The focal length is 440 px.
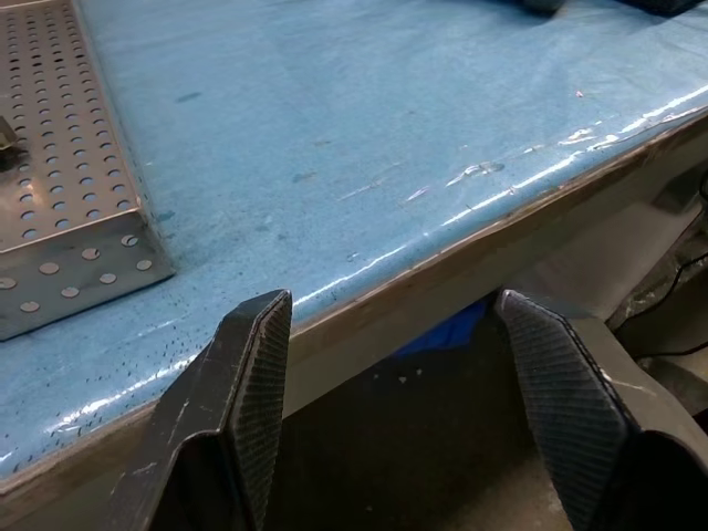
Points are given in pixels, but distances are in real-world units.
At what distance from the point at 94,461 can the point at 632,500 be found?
0.534 ft

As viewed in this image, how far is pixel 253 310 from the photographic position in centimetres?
8.9

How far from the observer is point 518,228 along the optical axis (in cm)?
23.0

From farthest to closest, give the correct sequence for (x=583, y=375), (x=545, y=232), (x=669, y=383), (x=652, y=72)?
1. (x=669, y=383)
2. (x=652, y=72)
3. (x=545, y=232)
4. (x=583, y=375)

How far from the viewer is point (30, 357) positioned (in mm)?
168

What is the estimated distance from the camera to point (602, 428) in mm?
66

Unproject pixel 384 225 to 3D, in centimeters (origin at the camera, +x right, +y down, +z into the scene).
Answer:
(1.9, -2.0, 21.4)

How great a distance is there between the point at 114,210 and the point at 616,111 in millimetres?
308

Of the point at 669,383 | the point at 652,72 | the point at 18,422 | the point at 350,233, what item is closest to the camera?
the point at 18,422

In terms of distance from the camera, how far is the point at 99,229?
0.161 meters

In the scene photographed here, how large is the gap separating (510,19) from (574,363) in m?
0.416

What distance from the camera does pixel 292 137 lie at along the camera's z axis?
10.54 inches

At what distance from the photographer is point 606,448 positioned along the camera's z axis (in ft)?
0.211

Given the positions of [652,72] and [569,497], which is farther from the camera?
[652,72]

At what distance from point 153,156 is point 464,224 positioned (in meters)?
0.182

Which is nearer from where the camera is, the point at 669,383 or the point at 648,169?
the point at 648,169

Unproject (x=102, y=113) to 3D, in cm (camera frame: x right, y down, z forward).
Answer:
(-12.8, -8.0, 22.5)

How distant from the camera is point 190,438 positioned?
2.37 inches

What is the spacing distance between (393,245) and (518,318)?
10.9 centimetres

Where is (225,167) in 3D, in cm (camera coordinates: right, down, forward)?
(-6.9, -5.6, 24.7)

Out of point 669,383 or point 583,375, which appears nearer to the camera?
point 583,375

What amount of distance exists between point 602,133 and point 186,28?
0.354 meters

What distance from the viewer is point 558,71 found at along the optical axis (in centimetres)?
32.5
